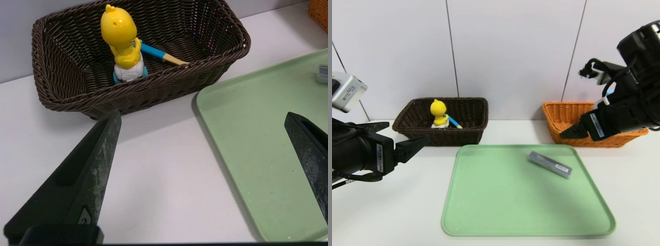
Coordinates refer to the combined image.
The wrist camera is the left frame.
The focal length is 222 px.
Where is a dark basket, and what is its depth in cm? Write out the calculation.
Location: (146, 86)
Edge pixels: (32, 73), (246, 31)
Size in pixels = sqrt((246 - 32)^2 + (73 - 31)^2) = 218 px
Actual size ≈ 30.4 cm
Depth = focal length * actual size / size in pixels = 222 * 30.4 / 218 = 31.0 cm
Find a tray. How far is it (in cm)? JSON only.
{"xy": [269, 143], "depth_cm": 33.6}
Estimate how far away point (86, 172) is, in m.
0.08
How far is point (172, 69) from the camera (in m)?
0.29
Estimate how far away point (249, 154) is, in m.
0.33
